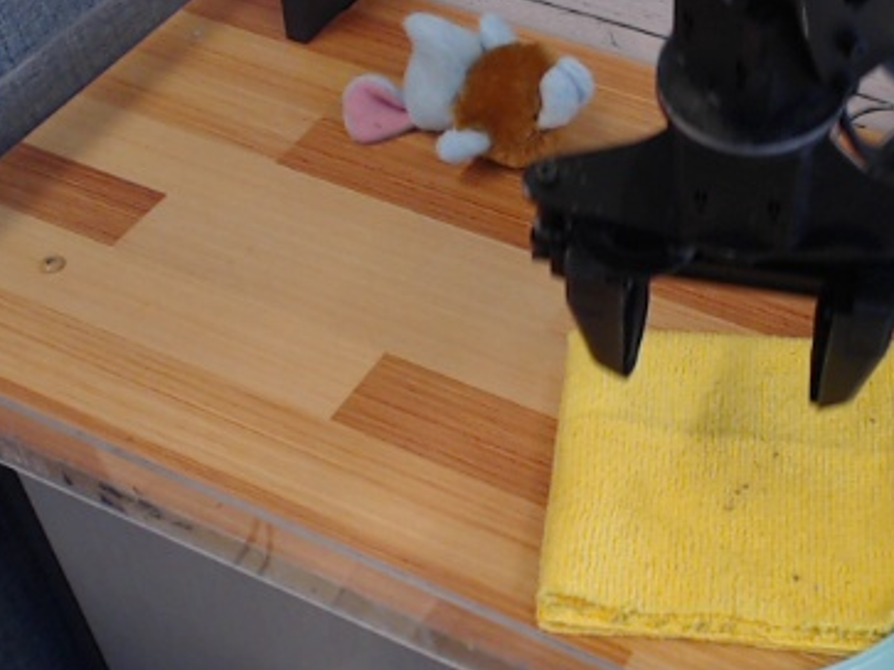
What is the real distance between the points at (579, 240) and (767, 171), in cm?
6.0
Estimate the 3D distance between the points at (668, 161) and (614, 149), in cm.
1.3
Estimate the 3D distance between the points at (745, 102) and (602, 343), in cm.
10.6
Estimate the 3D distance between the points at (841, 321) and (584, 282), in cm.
6.1
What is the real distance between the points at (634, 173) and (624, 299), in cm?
3.2
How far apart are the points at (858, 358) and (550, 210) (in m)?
0.08
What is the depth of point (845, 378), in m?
0.38
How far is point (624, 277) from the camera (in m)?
0.35
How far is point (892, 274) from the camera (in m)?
0.35
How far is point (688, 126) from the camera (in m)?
0.30
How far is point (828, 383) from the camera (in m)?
0.38
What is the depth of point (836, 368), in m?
0.37
